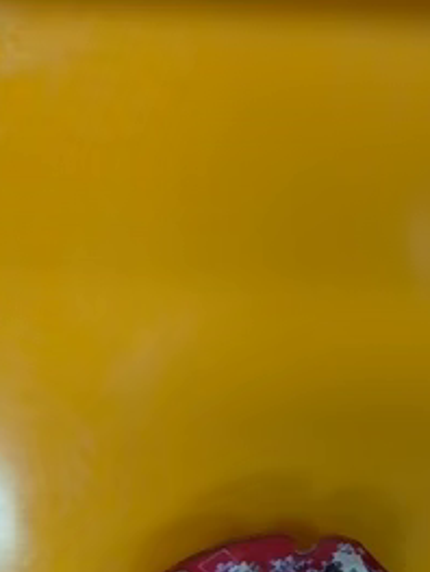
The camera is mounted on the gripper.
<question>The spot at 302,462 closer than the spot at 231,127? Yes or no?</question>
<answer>No.</answer>
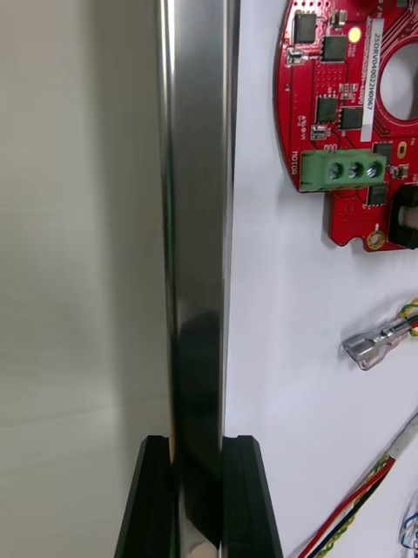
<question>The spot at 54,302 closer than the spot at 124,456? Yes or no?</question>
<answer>Yes.</answer>
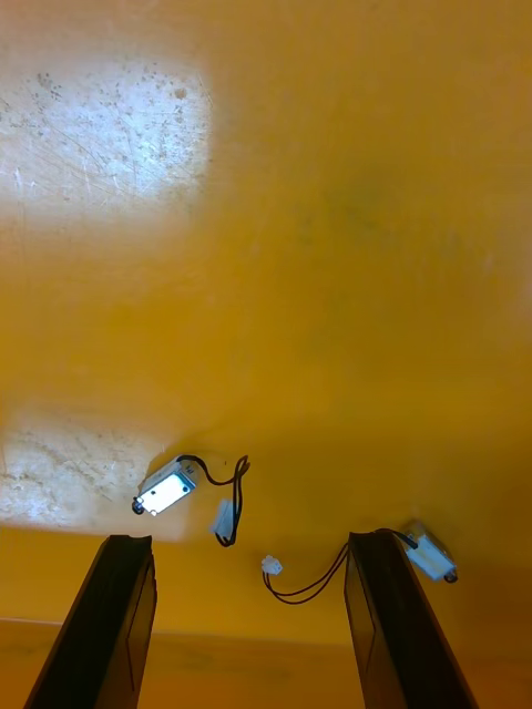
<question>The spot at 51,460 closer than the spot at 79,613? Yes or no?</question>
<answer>No.</answer>
